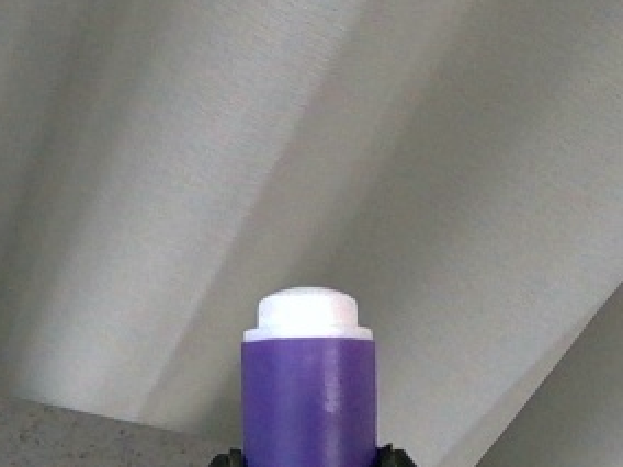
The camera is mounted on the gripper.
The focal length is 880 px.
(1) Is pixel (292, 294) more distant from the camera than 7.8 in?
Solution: No.
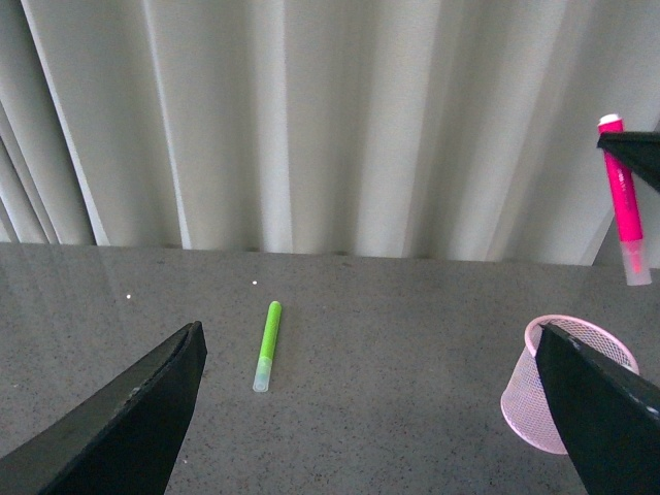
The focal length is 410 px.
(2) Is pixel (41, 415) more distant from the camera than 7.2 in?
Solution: Yes.
